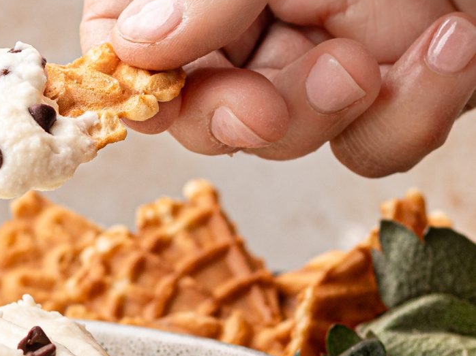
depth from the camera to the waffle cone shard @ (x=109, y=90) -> 42.4 centimeters
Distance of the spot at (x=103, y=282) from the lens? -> 49.8 centimeters
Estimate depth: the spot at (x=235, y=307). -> 49.7 centimeters
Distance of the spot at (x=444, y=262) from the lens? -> 46.1 centimeters
